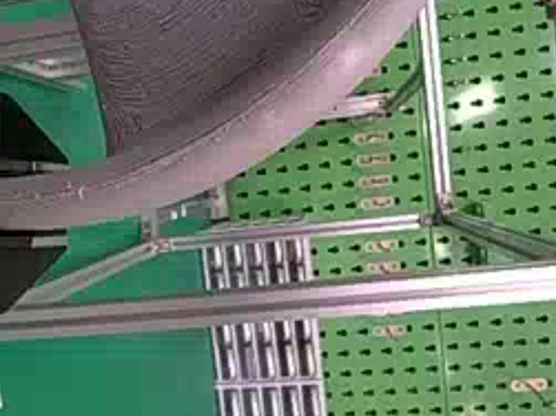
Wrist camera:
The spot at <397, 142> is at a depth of 43 inches.
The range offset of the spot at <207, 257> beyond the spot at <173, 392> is 9 inches.
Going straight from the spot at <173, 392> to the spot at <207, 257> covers 12 inches.
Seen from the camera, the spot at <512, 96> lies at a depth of 42 inches.
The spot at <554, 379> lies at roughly 43 inches from the camera.
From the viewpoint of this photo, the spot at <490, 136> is 42 inches away.
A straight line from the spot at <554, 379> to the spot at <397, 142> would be 25 inches long.
